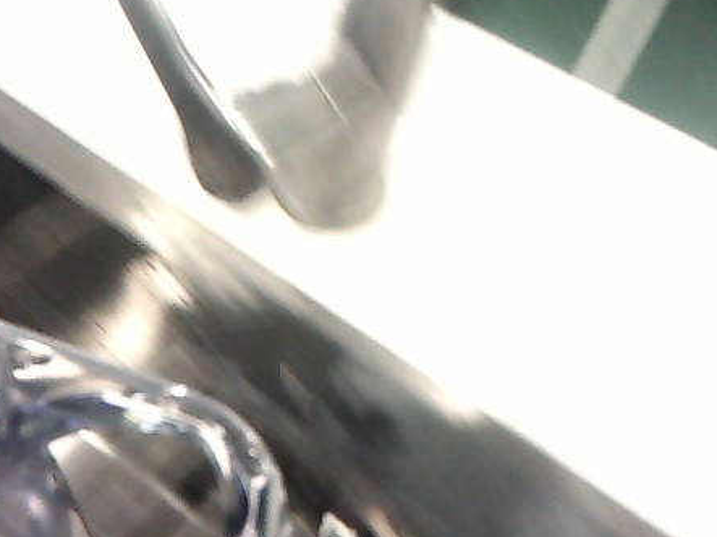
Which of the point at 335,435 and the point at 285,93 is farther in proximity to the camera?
the point at 335,435

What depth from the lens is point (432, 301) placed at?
0.958 ft

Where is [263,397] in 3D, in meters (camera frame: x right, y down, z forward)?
(-0.032, 0.043, 0.247)

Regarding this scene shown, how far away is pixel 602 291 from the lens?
0.31 meters

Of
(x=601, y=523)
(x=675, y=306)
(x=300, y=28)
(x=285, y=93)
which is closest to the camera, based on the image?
(x=285, y=93)

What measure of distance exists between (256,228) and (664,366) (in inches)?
6.75

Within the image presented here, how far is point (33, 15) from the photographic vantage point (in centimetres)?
36.5

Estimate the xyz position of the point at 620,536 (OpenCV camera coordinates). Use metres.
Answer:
(0.083, 0.085, 0.235)

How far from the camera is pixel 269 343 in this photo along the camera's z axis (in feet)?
0.85

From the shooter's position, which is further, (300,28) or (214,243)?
(300,28)

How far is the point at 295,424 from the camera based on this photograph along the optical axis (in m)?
0.24

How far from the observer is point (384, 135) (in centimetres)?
24.6

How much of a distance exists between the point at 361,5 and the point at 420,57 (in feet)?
0.09

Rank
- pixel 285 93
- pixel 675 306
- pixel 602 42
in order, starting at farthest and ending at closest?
1. pixel 675 306
2. pixel 602 42
3. pixel 285 93

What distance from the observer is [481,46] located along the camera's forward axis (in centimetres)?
31.1

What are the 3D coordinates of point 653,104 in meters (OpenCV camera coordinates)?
(0.114, -0.064, 0.285)

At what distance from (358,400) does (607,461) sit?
0.09 meters

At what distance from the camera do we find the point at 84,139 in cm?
31.3

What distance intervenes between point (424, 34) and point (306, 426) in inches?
5.16

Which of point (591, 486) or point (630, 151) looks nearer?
point (591, 486)

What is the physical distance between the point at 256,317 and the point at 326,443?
0.05 m

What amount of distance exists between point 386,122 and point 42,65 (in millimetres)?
190

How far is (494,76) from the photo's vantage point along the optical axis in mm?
309
